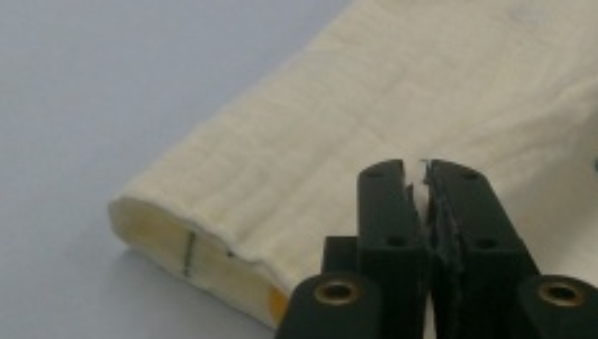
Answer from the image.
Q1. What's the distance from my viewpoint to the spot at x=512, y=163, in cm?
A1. It's about 16.3 cm away.

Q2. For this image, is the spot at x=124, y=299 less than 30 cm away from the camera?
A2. yes

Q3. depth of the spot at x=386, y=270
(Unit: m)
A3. It's 0.081 m away.

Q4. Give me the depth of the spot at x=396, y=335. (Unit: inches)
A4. It's 3.2 in away.

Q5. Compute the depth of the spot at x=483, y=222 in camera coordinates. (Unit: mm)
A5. The depth is 86 mm.

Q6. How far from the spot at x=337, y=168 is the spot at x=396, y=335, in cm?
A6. Best guess: 9.3 cm.

